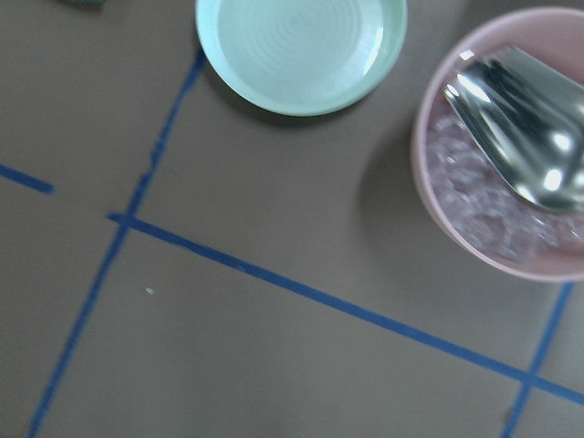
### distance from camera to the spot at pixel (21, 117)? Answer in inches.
Looks like 15.0 inches.

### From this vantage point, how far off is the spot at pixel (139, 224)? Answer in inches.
15.1 inches, roughly.

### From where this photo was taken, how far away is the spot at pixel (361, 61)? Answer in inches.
About 15.3 inches.

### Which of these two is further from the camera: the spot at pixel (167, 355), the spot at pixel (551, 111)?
The spot at pixel (167, 355) is more distant.

